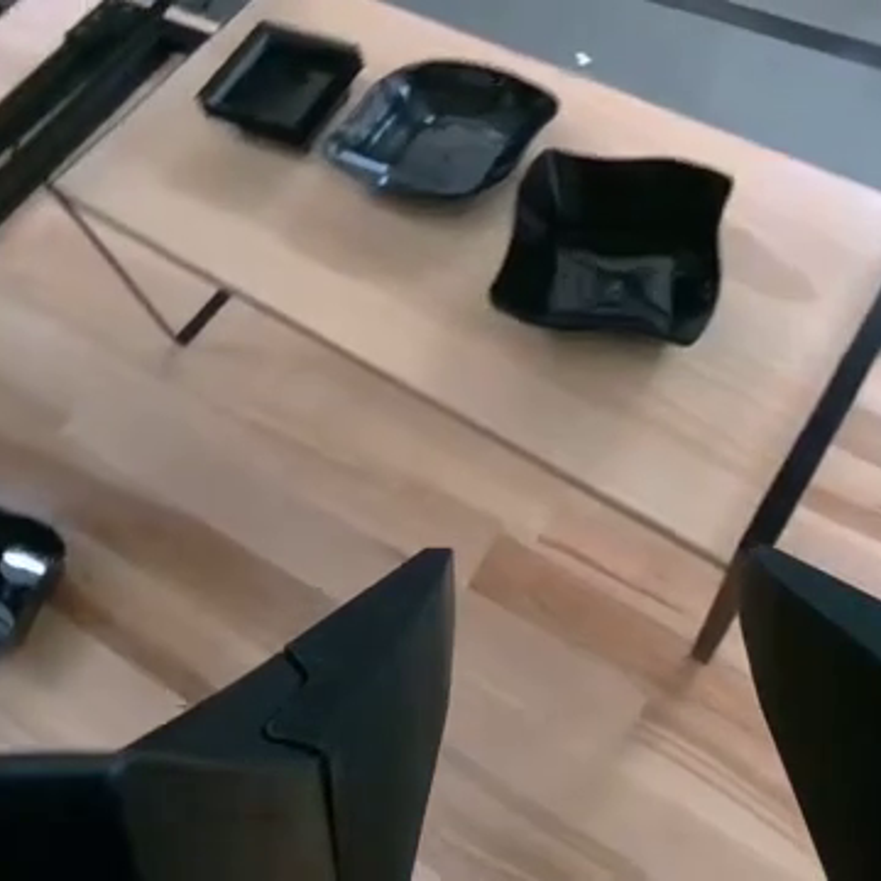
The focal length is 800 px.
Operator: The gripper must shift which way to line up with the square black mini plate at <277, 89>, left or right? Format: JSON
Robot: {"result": "left"}
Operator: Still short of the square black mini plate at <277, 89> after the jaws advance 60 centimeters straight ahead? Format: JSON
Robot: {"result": false}
